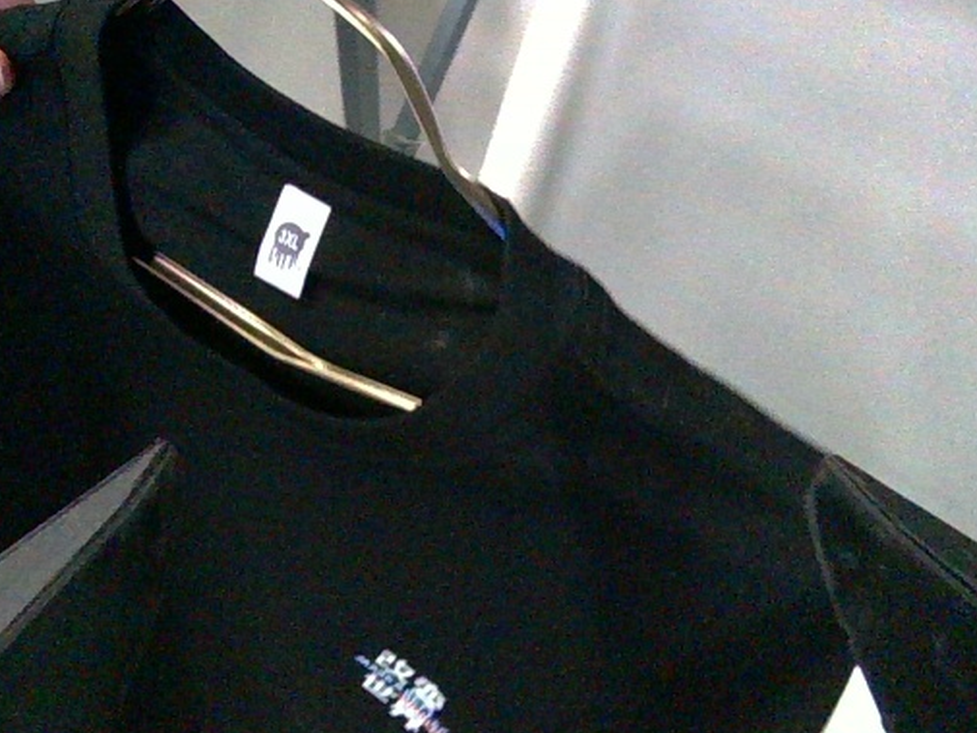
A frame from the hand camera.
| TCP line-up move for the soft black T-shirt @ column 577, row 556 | 38 mm to the right, 109 mm down |
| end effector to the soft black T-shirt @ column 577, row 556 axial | 90 mm |
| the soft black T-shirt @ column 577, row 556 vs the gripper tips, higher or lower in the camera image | lower |
